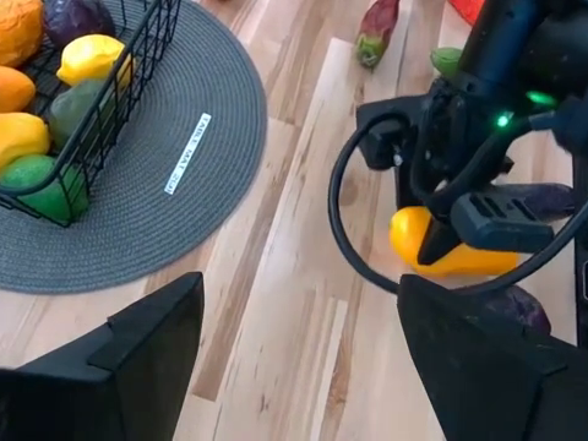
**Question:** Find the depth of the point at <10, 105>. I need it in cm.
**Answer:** It's roughly 34.1 cm from the lens.

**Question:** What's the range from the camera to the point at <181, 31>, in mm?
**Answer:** Roughly 445 mm from the viewpoint.

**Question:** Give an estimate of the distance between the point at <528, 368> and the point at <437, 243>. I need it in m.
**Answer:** It's about 0.261 m.

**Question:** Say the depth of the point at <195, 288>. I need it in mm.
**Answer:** 95 mm from the camera.

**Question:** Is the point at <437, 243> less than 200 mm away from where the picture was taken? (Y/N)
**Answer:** N

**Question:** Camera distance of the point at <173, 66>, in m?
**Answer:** The point at <173, 66> sits about 0.424 m away.

